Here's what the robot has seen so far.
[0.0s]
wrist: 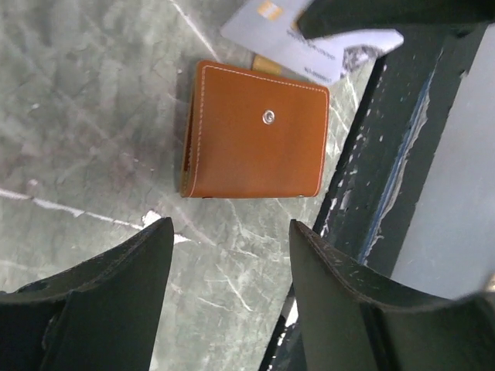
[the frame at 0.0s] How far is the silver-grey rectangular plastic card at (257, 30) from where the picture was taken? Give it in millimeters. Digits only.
168
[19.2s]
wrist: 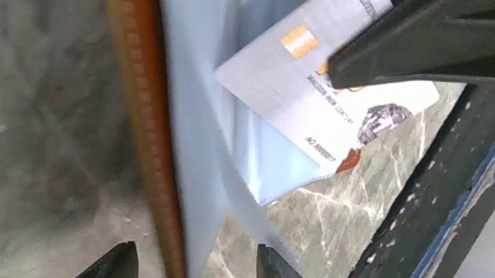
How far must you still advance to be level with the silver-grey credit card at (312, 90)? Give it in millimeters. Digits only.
55
